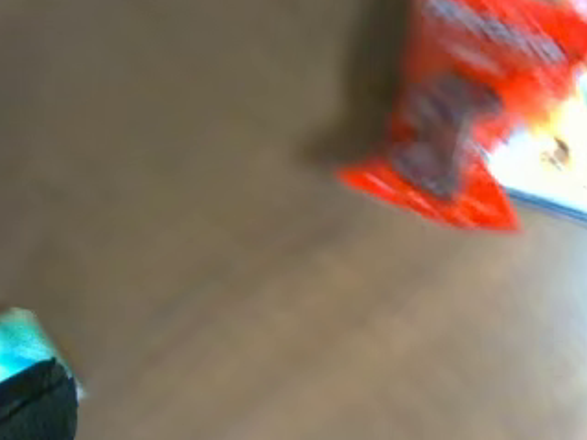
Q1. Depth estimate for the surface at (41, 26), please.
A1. Roughly 17.3 in from the viewpoint.

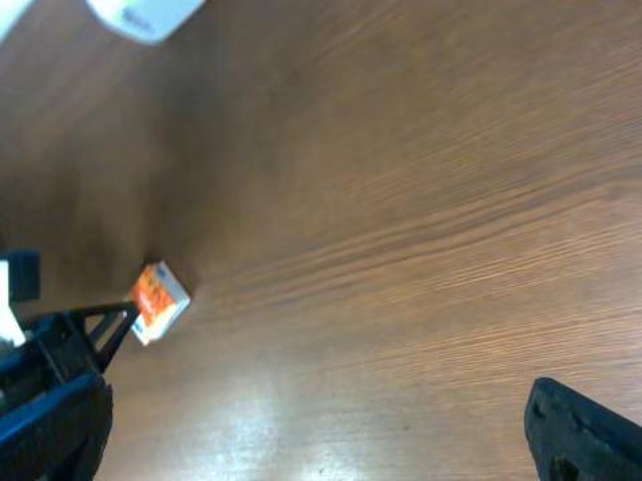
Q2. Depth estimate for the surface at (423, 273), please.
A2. Roughly 13.0 in from the viewpoint.

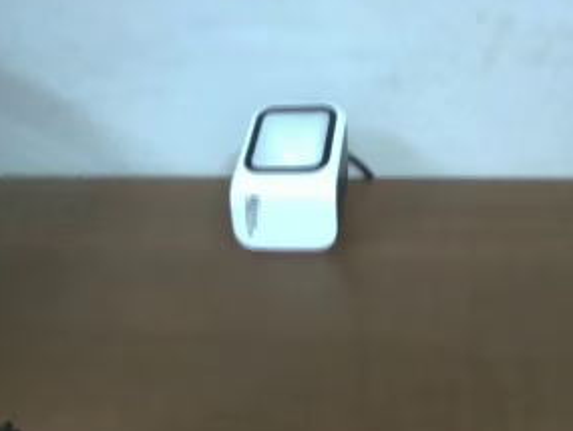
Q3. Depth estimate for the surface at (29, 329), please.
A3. Roughly 20.0 in from the viewpoint.

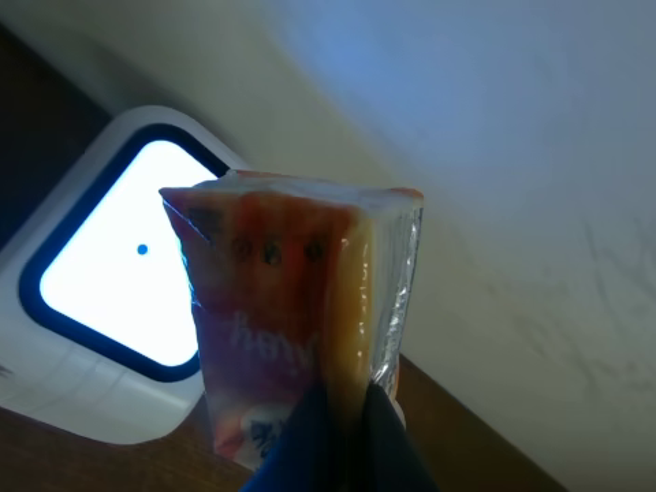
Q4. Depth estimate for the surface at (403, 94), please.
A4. Roughly 7.7 in from the viewpoint.

